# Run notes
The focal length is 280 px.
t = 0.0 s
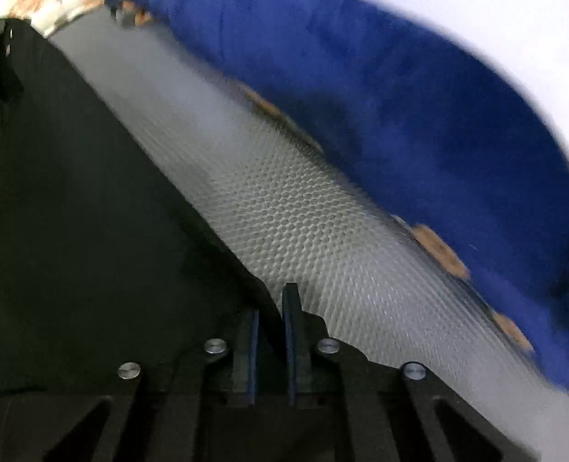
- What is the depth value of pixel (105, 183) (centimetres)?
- Around 17.9 centimeters.
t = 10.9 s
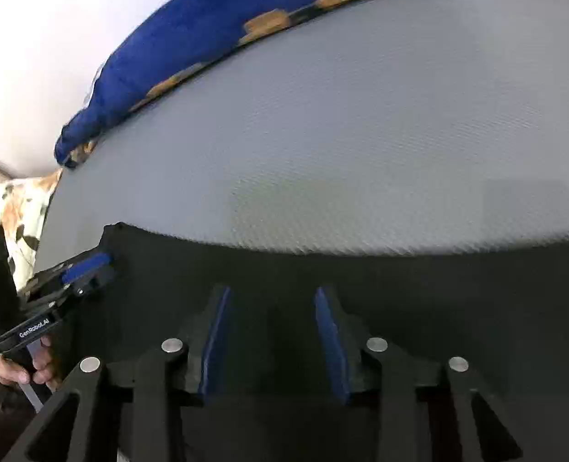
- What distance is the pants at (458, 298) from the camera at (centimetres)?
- Around 11.9 centimeters.
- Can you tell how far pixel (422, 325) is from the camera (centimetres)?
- Around 12.3 centimeters.
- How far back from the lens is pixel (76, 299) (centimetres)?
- Around 19.5 centimeters.
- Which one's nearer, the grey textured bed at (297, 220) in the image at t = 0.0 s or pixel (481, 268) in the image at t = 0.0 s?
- Pixel (481, 268) in the image at t = 0.0 s.
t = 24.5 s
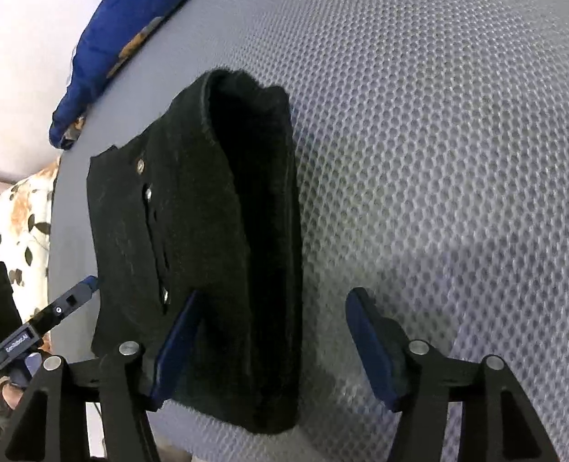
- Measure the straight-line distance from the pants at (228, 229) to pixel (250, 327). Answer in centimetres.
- Around 4.3 centimeters.
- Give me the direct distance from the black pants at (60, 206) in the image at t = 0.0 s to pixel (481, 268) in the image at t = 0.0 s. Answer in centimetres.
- Around 29.0 centimeters.
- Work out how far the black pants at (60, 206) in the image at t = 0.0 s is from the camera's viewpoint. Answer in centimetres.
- Around 16.5 centimeters.
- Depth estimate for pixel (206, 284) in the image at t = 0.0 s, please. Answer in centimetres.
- Around 16.3 centimeters.
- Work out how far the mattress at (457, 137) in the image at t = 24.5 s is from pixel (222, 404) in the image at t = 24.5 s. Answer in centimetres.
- Around 17.4 centimeters.
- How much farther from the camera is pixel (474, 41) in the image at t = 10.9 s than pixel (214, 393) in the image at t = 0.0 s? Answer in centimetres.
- 9.4 centimeters.
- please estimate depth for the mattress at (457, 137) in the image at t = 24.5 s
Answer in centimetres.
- Around 10.3 centimeters.
